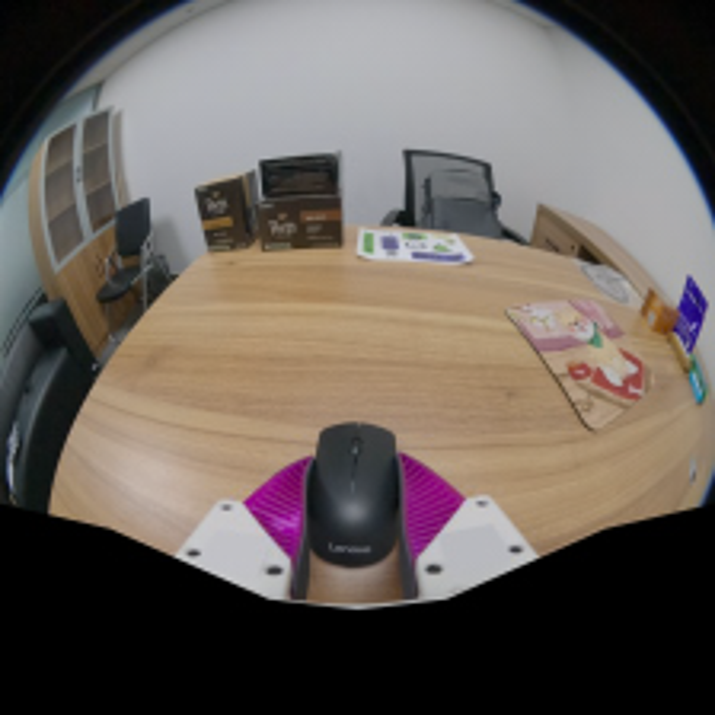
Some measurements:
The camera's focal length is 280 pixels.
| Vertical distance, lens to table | 0.20 m. |
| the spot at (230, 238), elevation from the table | 0.03 m. |
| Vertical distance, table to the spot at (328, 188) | 0.11 m. |
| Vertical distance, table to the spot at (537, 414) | 0.00 m. |
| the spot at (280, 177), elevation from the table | 0.13 m. |
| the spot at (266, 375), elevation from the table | 0.00 m. |
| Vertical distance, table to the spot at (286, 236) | 0.03 m. |
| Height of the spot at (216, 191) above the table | 0.13 m. |
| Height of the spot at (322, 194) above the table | 0.10 m. |
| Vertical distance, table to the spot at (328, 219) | 0.05 m. |
